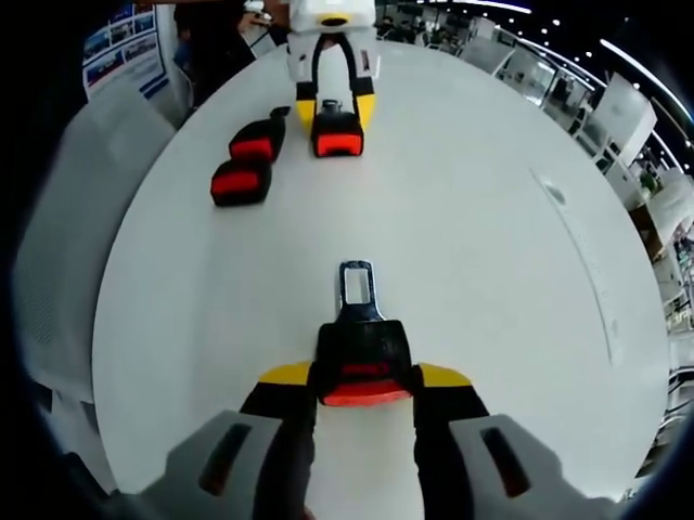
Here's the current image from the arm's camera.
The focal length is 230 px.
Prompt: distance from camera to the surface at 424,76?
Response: approximately 43.5 cm

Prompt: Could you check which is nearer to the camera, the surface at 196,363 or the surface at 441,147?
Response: the surface at 196,363

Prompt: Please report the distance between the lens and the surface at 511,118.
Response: approximately 36.5 cm

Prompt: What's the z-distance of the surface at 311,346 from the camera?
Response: approximately 13.3 cm

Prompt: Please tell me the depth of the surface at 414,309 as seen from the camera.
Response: approximately 14.8 cm

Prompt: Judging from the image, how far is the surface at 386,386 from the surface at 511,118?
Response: approximately 60.2 cm

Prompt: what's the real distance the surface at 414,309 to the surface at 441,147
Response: approximately 21.0 cm

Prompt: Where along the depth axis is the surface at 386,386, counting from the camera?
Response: approximately 10.3 cm

